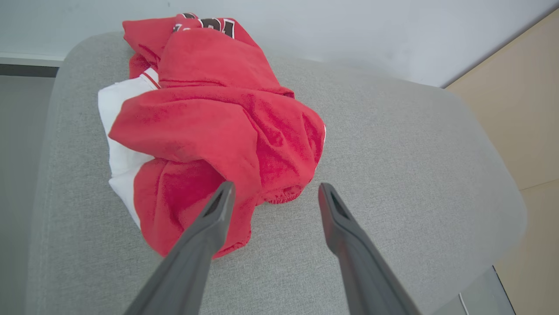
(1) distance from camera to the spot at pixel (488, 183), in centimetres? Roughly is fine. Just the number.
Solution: 40
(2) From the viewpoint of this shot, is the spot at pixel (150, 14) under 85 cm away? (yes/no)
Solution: Yes
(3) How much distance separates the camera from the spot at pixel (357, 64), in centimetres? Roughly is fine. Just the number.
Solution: 69
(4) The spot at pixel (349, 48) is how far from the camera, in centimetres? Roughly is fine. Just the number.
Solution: 63
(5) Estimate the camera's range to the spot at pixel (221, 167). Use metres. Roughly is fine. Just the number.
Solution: 0.13
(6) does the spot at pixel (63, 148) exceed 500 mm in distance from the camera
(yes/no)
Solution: No
